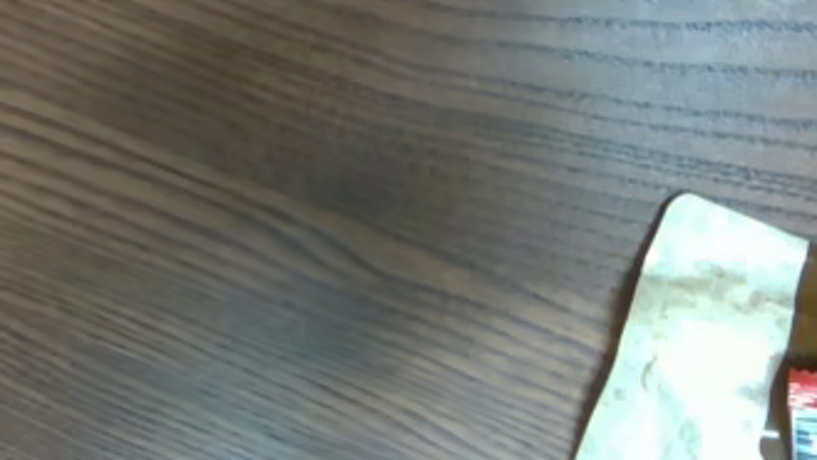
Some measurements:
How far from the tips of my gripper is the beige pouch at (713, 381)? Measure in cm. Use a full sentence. The gap from the gripper tips to the beige pouch at (713, 381) is around 18.5cm.
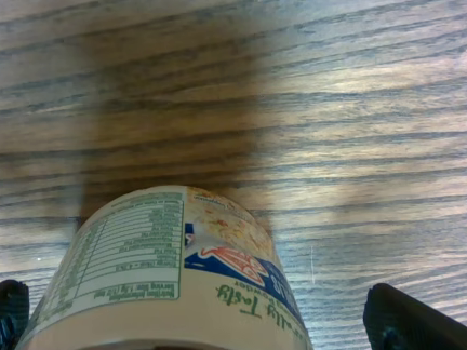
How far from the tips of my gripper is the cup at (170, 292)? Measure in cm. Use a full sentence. The gap from the gripper tips to the cup at (170, 292) is around 3.1cm.
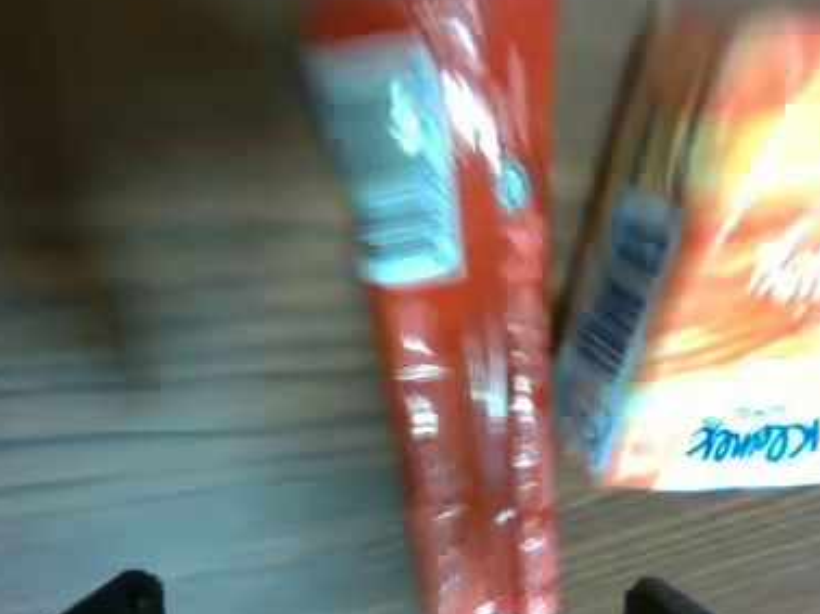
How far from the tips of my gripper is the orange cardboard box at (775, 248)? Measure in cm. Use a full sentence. The gap from the gripper tips to the orange cardboard box at (775, 248) is around 7.7cm.
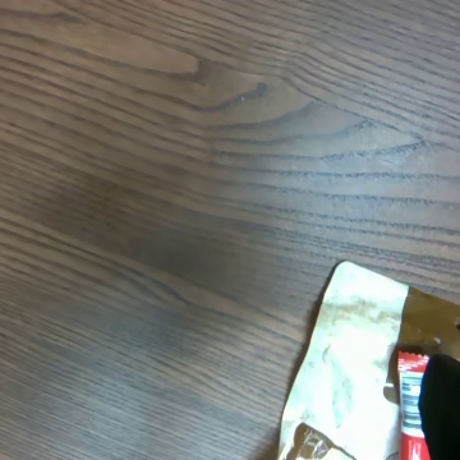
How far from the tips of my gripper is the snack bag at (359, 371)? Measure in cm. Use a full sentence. The gap from the gripper tips to the snack bag at (359, 371) is around 18.5cm.
